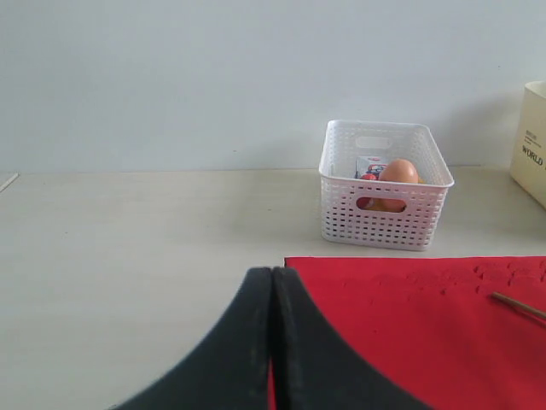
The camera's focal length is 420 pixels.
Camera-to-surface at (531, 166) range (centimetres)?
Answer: Roughly 58.6 cm.
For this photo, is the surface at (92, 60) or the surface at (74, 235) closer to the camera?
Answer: The surface at (74, 235).
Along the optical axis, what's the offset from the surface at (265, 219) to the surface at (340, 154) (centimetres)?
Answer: Roughly 10.0 cm.
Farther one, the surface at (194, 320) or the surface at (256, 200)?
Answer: The surface at (256, 200).
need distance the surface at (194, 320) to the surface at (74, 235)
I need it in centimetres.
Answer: Roughly 22.6 cm.
